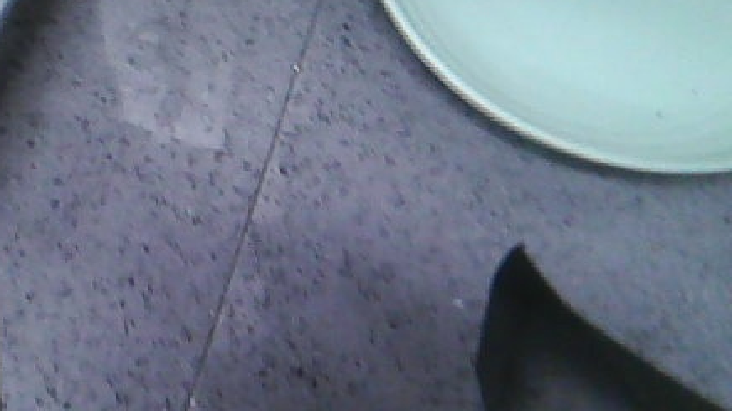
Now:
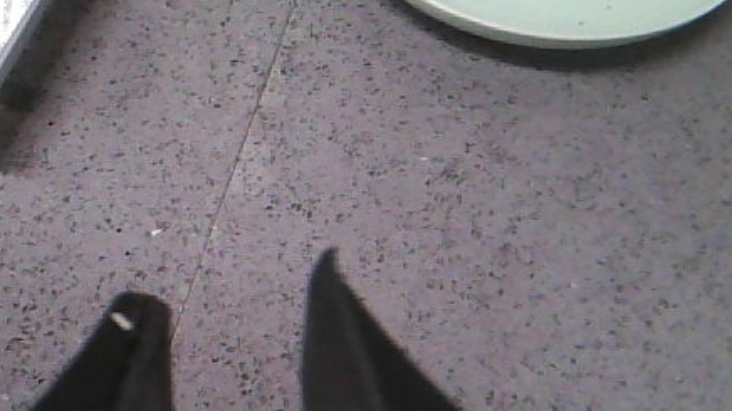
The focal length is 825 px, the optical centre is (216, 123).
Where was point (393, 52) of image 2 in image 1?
[424, 146]
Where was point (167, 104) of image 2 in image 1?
[130, 217]
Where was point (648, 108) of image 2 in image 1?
[731, 236]
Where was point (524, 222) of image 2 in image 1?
hidden
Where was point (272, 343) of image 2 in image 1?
out of view
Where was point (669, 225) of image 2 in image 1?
out of view
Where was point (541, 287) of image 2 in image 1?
out of view
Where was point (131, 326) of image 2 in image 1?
on the gripper
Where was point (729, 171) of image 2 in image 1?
out of view
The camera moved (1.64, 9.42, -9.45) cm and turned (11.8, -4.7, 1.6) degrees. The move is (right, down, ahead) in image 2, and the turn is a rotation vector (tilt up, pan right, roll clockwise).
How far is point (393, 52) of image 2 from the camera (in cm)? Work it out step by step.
Match in image 1: (424, 146)
Lens distortion: small
Corrected for the turn = (424, 146) rotated by (-11.8, 4.7, -1.6) degrees = (508, 315)
Shift in y = 315 - 52 = 263 px
Pixels from centre = 315 - 123 = 192 px
Depth = (focal length × move down - pixels from centre × move ahead) / shift = (825 × 9.42 - 192 × (-9.45)) / 263 = (7771.5 - (-1814.4)) / 263 = 9585.9 / 263 = 36.4 cm
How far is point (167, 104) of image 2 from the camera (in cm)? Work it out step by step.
Match in image 1: (130, 217)
Lens distortion: small
Corrected for the turn = (130, 217) rotated by (-11.8, 4.7, -1.6) degrees = (201, 396)
Shift in y = 396 - 104 = 292 px
Pixels from centre = 396 - 123 = 273 px
Depth = (focal length × move down - pixels from centre × move ahead) / shift = (825 × 9.42 - 273 × (-9.45)) / 292 = (7771.5 - (-2579.85)) / 292 = 10351.35 / 292 = 35.4 cm
